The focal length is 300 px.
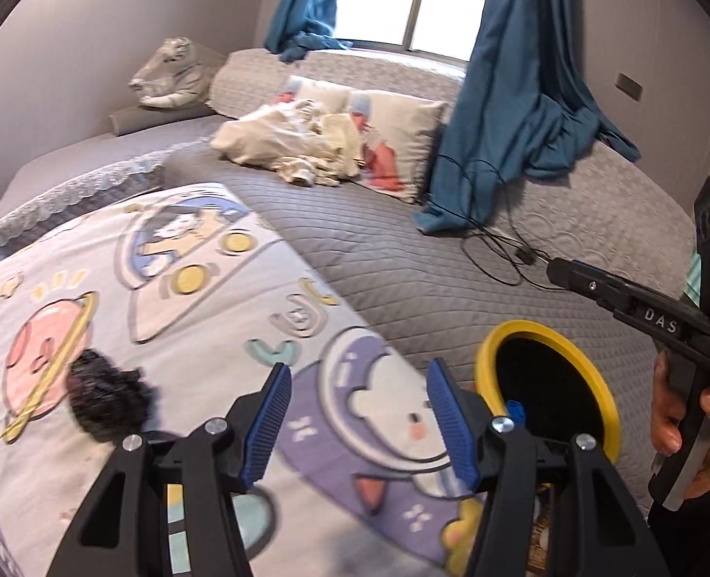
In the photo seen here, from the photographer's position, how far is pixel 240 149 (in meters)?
0.878

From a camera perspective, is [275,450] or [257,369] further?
[257,369]

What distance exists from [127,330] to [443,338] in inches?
19.44

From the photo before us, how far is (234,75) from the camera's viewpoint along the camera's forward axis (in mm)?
1447

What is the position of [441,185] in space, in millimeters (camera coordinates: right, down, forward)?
(274, -330, 889)

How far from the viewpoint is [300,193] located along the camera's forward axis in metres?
0.818

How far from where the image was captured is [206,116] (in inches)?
62.42

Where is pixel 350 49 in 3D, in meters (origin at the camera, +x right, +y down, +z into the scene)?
(-0.030, -1.367, 1.308)

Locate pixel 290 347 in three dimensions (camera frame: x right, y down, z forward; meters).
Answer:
(-0.060, 0.055, 0.270)

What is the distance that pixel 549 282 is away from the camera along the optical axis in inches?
29.47

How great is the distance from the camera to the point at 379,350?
300 millimetres

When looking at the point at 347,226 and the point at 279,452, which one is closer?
the point at 279,452

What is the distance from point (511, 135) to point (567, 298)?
1.748 feet

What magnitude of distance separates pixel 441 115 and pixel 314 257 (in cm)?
67.1

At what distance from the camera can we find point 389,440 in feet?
0.712

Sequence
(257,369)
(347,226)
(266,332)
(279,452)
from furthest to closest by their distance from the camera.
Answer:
(347,226) → (266,332) → (257,369) → (279,452)

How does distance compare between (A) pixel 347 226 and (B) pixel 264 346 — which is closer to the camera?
(B) pixel 264 346

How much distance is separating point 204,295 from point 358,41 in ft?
6.191

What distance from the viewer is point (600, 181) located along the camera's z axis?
0.689 meters

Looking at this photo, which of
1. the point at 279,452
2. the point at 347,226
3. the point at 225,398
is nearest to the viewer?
the point at 279,452

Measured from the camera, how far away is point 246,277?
12.99 inches

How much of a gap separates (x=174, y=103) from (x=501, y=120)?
1844 mm

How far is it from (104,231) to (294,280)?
1.086 ft
